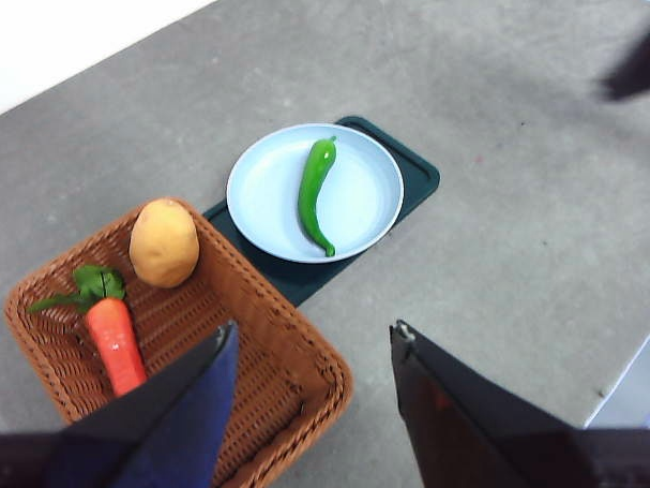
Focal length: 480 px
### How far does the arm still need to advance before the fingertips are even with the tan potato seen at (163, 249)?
Around 306 mm.

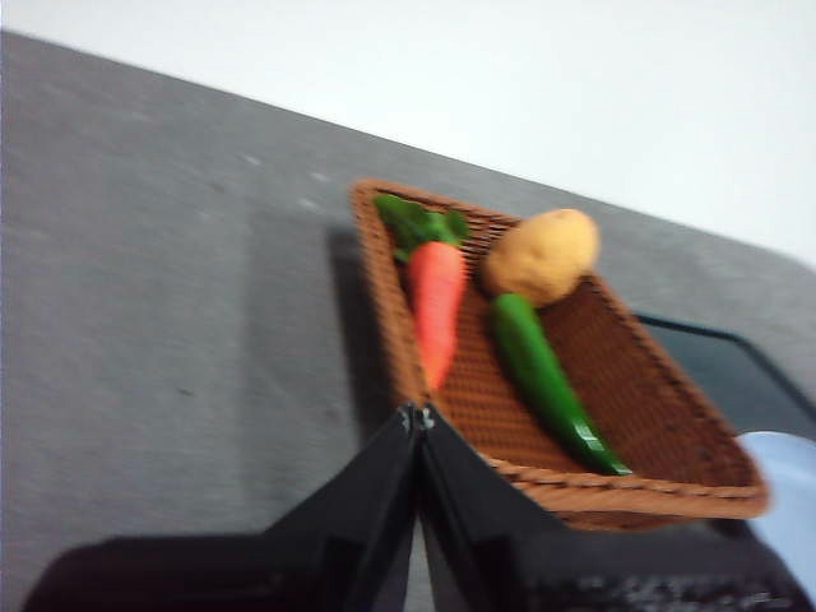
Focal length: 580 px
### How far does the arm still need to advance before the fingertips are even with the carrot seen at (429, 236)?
Around 304 mm.

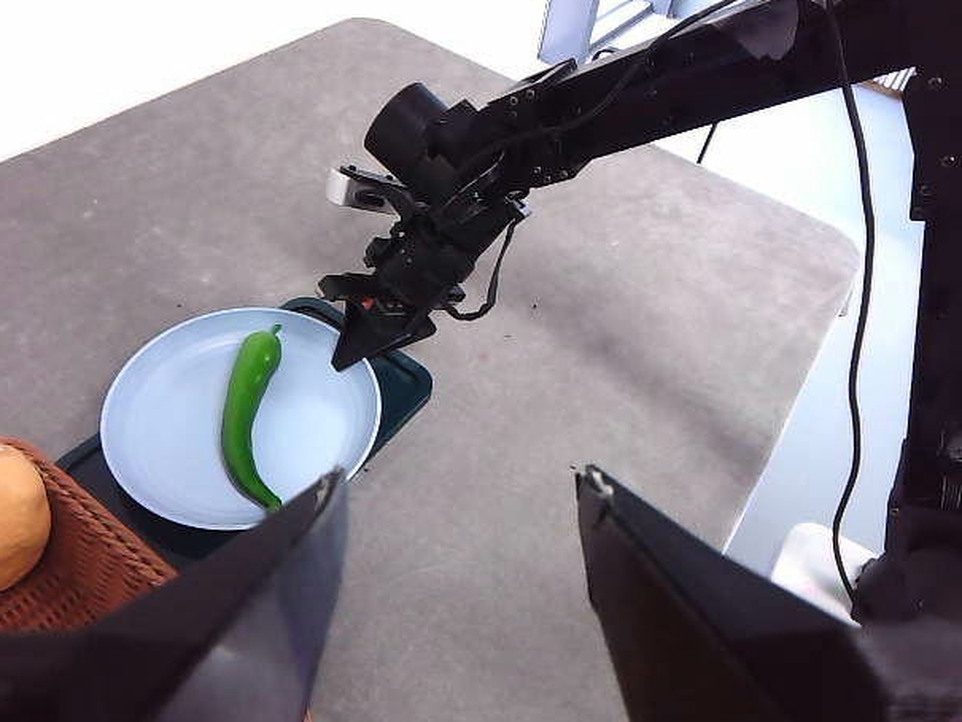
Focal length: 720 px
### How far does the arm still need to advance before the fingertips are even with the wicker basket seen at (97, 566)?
Around 249 mm.

